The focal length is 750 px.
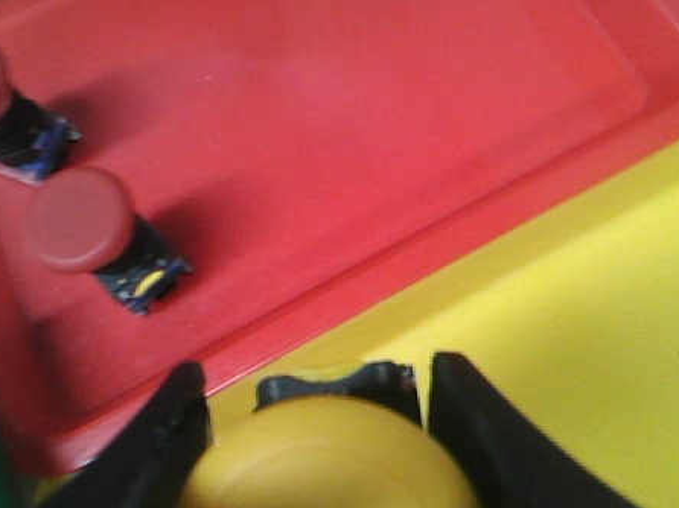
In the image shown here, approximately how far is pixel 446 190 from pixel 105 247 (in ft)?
0.491

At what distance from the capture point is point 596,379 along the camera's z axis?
30.1cm

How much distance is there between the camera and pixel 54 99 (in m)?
0.351

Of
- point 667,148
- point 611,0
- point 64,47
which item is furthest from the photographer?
point 64,47

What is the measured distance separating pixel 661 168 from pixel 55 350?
26.0cm

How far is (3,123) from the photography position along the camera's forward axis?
0.285 metres

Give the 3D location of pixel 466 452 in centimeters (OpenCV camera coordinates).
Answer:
(1.5, 2.4, 9.3)

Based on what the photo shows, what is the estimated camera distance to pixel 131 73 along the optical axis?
35.2cm

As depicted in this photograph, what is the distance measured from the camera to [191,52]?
354 millimetres

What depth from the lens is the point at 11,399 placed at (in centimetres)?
28.3

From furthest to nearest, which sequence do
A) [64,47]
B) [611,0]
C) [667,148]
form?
1. [64,47]
2. [611,0]
3. [667,148]

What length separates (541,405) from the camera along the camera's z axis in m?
0.299

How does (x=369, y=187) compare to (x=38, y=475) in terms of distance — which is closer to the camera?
(x=38, y=475)

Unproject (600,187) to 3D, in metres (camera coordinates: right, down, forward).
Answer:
(0.104, -0.027, 0.304)

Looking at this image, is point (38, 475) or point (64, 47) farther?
point (64, 47)

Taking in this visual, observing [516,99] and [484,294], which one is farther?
[516,99]

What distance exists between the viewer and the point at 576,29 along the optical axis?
1.128 ft

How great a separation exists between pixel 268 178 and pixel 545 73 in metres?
0.134

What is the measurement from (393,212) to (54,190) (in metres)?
0.141

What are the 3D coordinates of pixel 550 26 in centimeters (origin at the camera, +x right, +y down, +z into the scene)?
(9.7, -10.5, 34.5)

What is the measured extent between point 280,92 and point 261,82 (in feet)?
0.035

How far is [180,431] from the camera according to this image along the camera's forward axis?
91mm

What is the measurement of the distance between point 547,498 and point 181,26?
32.6 cm
